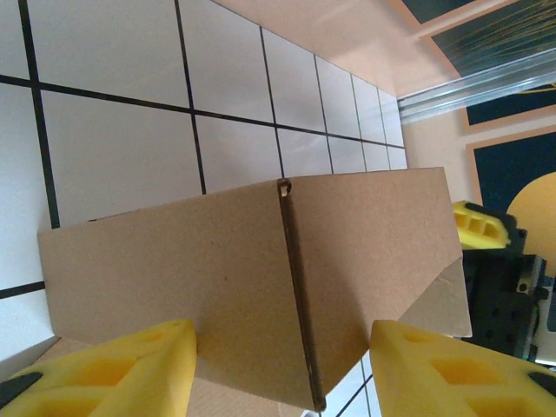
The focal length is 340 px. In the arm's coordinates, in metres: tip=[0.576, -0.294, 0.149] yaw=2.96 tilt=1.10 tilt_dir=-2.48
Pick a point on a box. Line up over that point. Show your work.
Box: pixel (282, 269)
Where the gripper would land: (281, 335)
Gap right in the image: about -0.015 m
Gap up in the image: about 0.017 m
Image right, in the arm's axes = (cos(yaw), sin(yaw)) = (cos(2.96), sin(2.96)) = (-0.984, 0.181)
Image up, in the arm's axes = (-sin(yaw), cos(yaw)) = (-0.181, -0.984)
Move = gap right * image right + gap up * image up = -0.015 * (-0.984, 0.181) + 0.017 * (-0.181, -0.984) = (0.012, -0.019) m
Goal = tip + move = (0.576, -0.294) + (0.012, -0.019) = (0.588, -0.313) m
Distance to move = sqrt(0.012^2 + (-0.019)^2) = 0.022 m
Lined up to begin with (within 0.02 m)? 0.022 >= 0.02, so no
